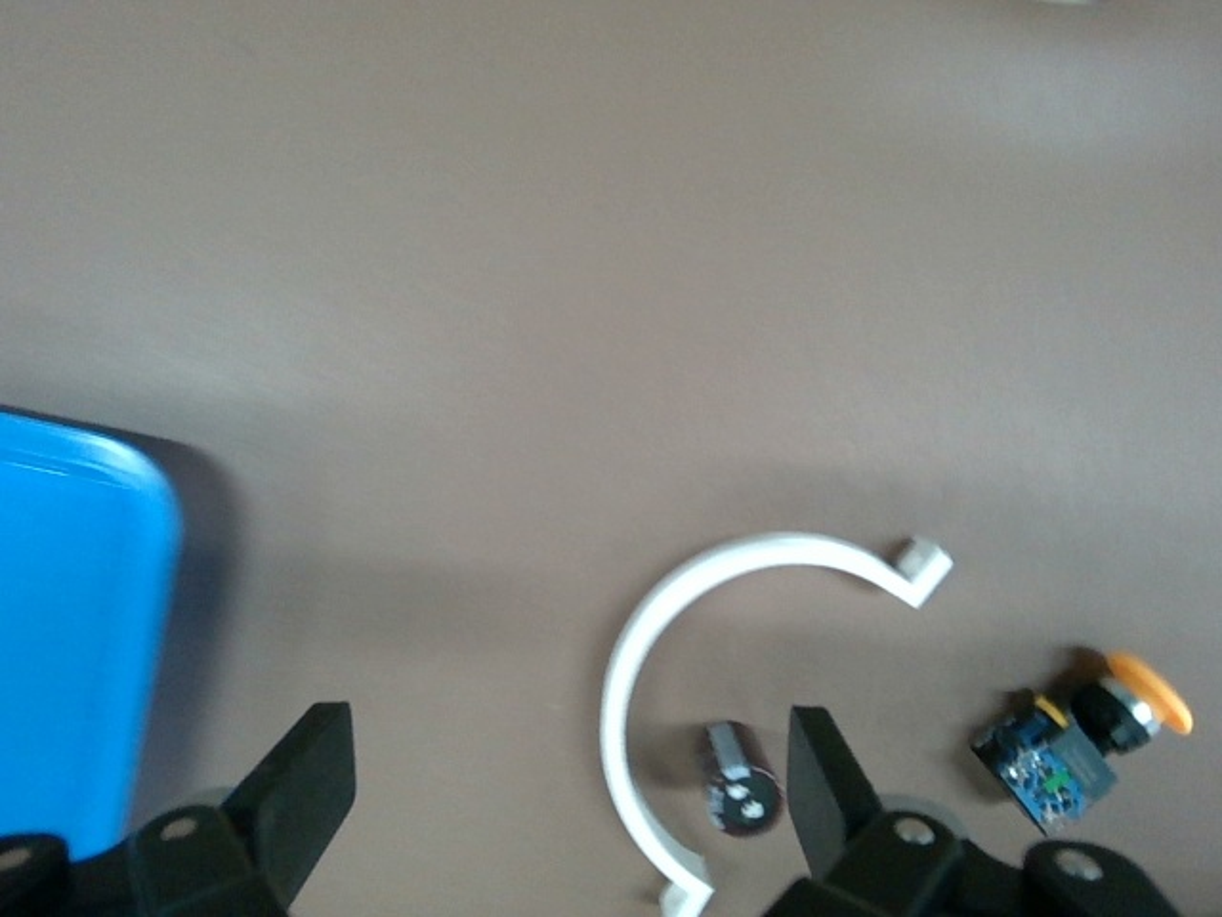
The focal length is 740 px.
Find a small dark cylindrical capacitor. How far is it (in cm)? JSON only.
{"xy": [745, 797], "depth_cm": 28.3}
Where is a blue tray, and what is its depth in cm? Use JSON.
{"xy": [90, 526], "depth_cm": 32.2}
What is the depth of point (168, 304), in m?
0.321
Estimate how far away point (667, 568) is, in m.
0.327
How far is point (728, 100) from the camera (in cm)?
32.0
